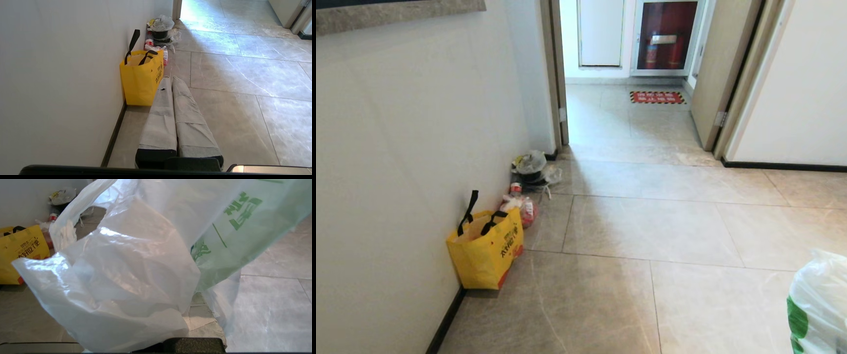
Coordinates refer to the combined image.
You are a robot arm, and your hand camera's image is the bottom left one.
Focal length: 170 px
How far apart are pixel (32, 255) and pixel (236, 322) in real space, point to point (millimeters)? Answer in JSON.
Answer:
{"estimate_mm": 1087}
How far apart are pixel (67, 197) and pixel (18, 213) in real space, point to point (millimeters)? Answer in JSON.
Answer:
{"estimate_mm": 337}
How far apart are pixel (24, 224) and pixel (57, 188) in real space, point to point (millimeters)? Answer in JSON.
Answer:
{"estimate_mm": 451}
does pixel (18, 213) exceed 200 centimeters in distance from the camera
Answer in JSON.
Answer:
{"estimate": false}
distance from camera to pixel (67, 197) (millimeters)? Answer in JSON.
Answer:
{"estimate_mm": 1220}
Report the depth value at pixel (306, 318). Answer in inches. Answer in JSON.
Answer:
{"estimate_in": 30.6}
